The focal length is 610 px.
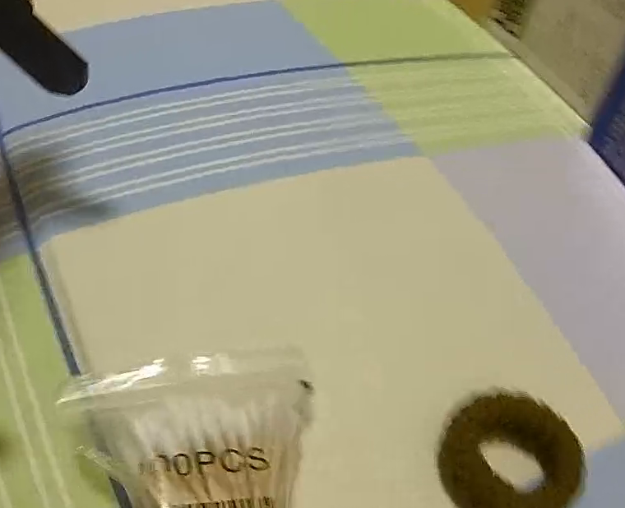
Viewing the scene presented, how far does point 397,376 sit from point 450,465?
0.034 meters

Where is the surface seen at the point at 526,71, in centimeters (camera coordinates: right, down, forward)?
(12.8, -11.2, 34.2)

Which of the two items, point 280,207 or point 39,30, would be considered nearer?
point 39,30

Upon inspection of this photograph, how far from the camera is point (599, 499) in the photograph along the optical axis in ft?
0.583

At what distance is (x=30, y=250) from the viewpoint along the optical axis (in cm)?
19.8

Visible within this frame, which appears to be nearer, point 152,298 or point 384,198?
point 152,298

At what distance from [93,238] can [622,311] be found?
8.21 inches

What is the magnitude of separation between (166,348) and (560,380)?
0.136 m

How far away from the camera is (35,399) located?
164mm

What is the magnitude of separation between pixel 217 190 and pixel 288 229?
3.1cm

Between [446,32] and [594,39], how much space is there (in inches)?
3.60

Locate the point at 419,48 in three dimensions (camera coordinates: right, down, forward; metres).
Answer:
(0.062, -0.116, 0.330)

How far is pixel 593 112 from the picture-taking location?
1.021 ft

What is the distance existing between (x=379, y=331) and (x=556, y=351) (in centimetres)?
6.9

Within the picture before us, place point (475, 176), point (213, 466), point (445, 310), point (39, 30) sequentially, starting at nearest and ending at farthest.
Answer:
point (213, 466)
point (39, 30)
point (445, 310)
point (475, 176)

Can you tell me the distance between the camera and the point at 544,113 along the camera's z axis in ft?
1.037

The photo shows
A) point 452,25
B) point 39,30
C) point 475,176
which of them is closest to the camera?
point 39,30

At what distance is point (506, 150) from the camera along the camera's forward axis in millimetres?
285

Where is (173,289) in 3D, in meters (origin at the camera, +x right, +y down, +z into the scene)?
(-0.045, 0.011, 0.198)

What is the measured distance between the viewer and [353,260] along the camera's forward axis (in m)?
0.220

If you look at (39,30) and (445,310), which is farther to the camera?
(445,310)

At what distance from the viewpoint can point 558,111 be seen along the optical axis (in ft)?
1.056

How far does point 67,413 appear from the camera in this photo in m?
0.161
